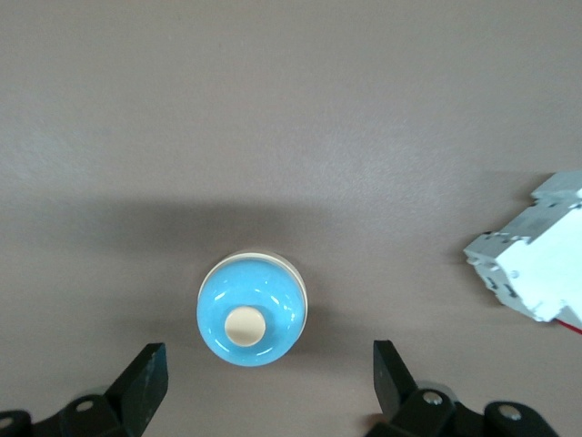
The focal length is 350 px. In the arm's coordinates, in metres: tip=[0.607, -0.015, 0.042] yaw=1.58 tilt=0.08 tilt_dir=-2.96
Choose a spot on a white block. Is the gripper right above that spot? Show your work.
White block: at (536, 259)
Going straight down, the gripper lands at: (271, 338)
Offset right in the image: about 0.133 m
Offset up in the image: about 0.038 m
Image right, in the arm's axes = (cos(yaw), sin(yaw)) = (cos(1.58), sin(1.58)) = (-0.009, 1.000)
Image up, in the arm's axes = (-sin(yaw), cos(yaw)) = (-1.000, -0.009)
Move = offset right * image right + offset up * image up = 0.133 * (-0.009, 1.000) + 0.038 * (-1.000, -0.009) = (-0.039, 0.133) m
Goal = tip + move = (0.607, -0.015) + (-0.039, 0.133) = (0.568, 0.118) m
Distance to move = sqrt((-0.039)^2 + 0.133^2) = 0.139 m
Lined up (within 0.02 m)? 0.139 >= 0.02, so no
